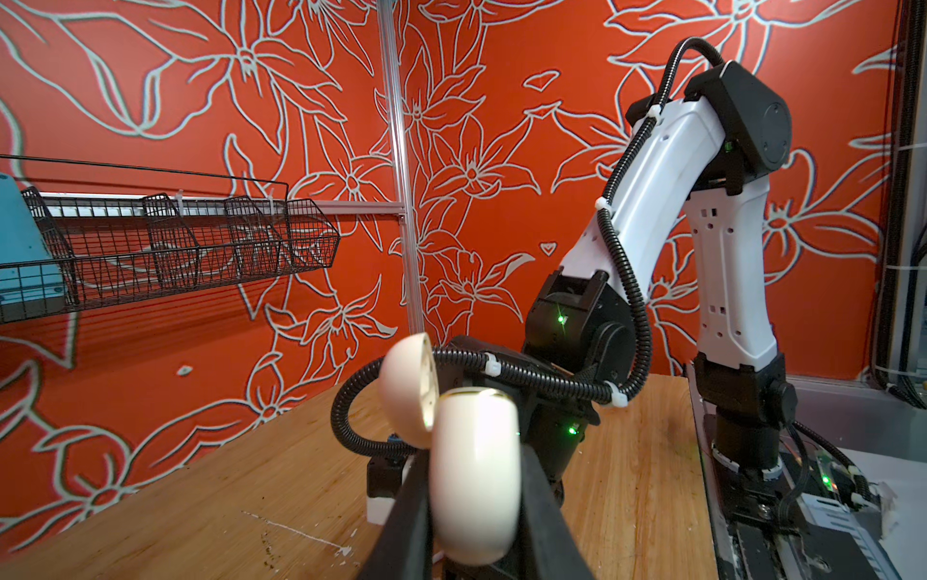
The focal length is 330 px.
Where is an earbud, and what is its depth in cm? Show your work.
Position in the image: (474, 470)
Edges: (429, 476), (520, 476)
Apparent size = 520 − 429 = 91 px
Physical size ≈ 2.0 cm
Distance = focal length × physical size / apparent size = 330 × 2.0 / 91 = 7.3 cm
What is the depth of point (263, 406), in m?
0.660
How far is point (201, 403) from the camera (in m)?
0.572
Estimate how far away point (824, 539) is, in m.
0.316
